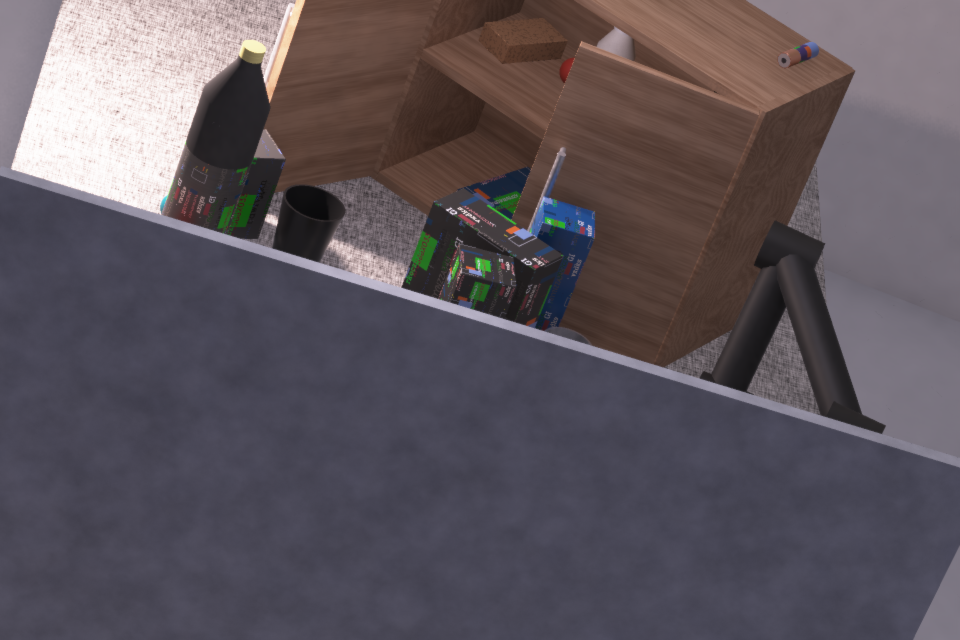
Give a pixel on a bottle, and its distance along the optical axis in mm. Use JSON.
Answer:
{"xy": [221, 144], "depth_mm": 4607}

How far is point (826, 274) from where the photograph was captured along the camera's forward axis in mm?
7182

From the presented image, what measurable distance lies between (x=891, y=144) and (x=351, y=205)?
229.4 centimetres

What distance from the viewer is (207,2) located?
5.30m

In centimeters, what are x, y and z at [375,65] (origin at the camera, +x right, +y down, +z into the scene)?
(-13.9, -33.8, 489.7)

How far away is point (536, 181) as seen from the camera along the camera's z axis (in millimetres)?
4745

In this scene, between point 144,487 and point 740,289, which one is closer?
point 144,487

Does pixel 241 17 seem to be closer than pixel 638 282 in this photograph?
No

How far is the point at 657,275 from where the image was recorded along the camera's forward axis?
4781 millimetres

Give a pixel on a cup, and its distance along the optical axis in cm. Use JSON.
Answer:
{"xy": [307, 221], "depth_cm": 469.0}

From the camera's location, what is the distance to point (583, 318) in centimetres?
483.1

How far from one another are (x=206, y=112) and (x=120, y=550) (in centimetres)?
63.4

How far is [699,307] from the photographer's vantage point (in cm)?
486.3

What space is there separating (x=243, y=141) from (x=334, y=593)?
65.1 cm

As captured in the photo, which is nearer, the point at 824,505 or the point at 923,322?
the point at 824,505

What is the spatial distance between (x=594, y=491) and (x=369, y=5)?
91.6 centimetres

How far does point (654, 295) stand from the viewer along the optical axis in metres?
4.80

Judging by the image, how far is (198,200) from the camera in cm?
465.1

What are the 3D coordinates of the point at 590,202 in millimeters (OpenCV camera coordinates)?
(142, -151, 4746)
